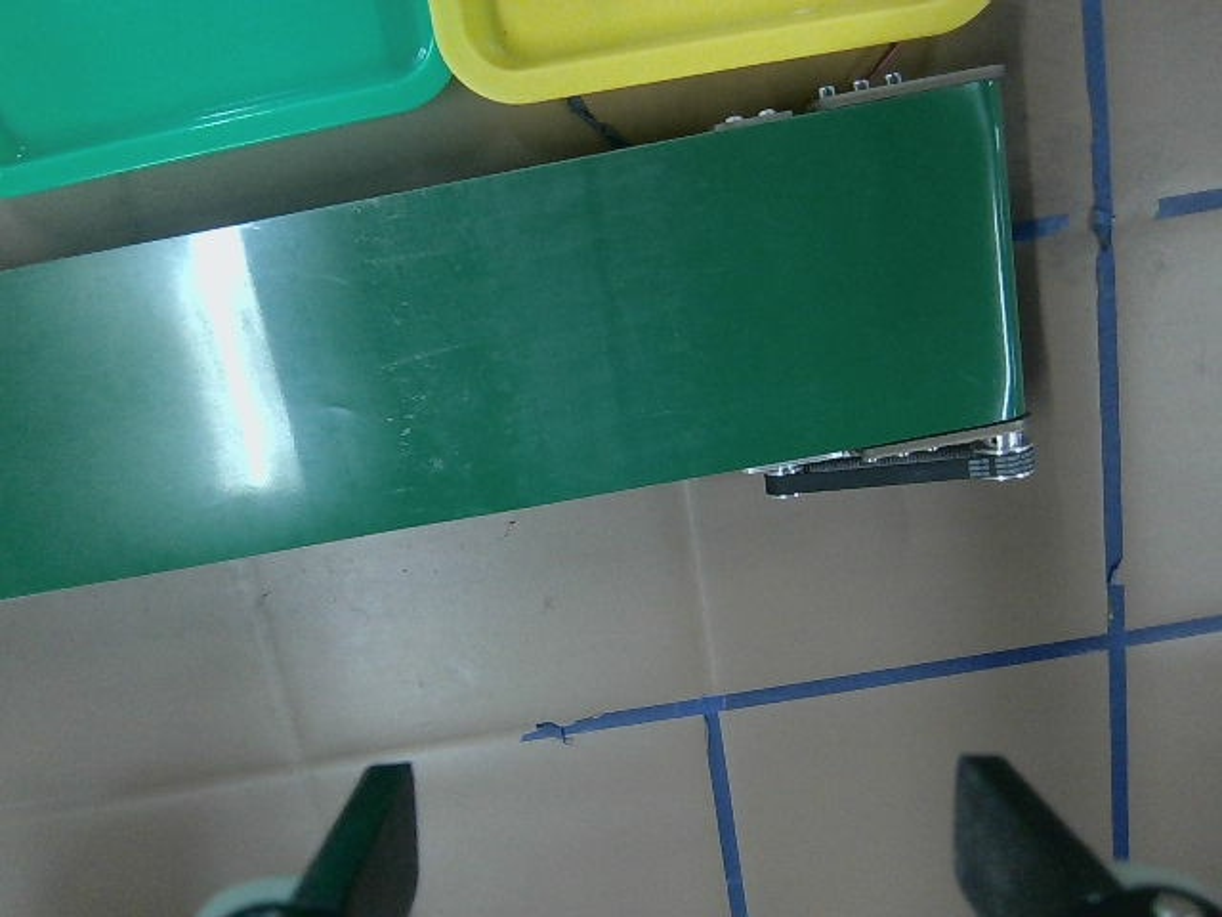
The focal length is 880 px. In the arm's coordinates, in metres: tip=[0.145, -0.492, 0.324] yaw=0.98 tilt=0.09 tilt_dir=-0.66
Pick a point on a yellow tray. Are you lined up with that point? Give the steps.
Yellow tray: pixel (516, 48)
Spot straight below the gripper: (645, 485)
Offset right in the image ≈ -0.059 m
Offset up in the image ≈ 0.207 m
Image right, in the arm's axes = (cos(yaw), sin(yaw)) = (cos(0.98), sin(0.98)) = (0.557, 0.830)
Image up, in the arm's axes = (-sin(yaw), cos(yaw)) = (-0.830, 0.557)
Move = offset right × image right + offset up × image up = -0.059 × (0.557, 0.830) + 0.207 × (-0.830, 0.557) = (-0.205, 0.066) m
Goal = tip + move = (0.145, -0.492) + (-0.205, 0.066) = (-0.060, -0.426) m
Length of the move = √((-0.205)² + 0.066²) = 0.215 m
Lined up (within 0.02 m)? 0.215 ≥ 0.02, so no
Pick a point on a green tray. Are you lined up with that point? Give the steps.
Green tray: pixel (125, 85)
Spot straight below the gripper: (645, 485)
Offset right in the image ≈ -0.253 m
Offset up in the image ≈ 0.195 m
Image right, in the arm's axes = (cos(yaw), sin(yaw)) = (cos(0.98), sin(0.98)) = (0.557, 0.830)
Image up, in the arm's axes = (-sin(yaw), cos(yaw)) = (-0.830, 0.557)
Move = offset right × image right + offset up × image up = -0.253 × (0.557, 0.830) + 0.195 × (-0.830, 0.557) = (-0.303, -0.101) m
Goal = tip + move = (0.145, -0.492) + (-0.303, -0.101) = (-0.158, -0.593) m
Length of the move = √((-0.303)² + (-0.101)²) = 0.319 m
Lined up (within 0.02 m)? 0.319 ≥ 0.02, so no
